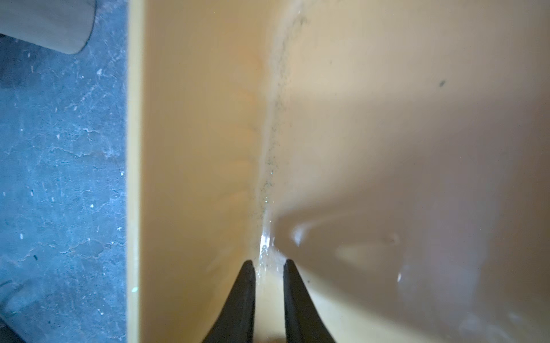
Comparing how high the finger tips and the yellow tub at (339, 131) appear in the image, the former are lower.
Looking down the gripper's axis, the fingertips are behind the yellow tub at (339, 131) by 3 centimetres.
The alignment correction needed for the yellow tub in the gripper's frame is 3 centimetres right and 6 centimetres up.
